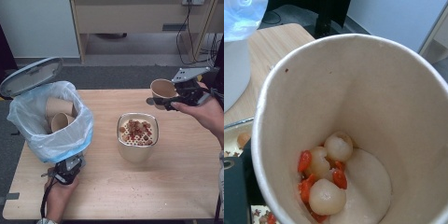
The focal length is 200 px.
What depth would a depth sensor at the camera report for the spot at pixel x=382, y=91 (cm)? 11
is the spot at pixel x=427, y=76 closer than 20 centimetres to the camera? yep
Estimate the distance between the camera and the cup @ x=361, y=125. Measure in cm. 15
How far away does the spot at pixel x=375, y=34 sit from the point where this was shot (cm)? 172
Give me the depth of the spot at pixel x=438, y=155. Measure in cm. 8
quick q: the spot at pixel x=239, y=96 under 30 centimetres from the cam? nope
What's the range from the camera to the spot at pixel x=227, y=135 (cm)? 24
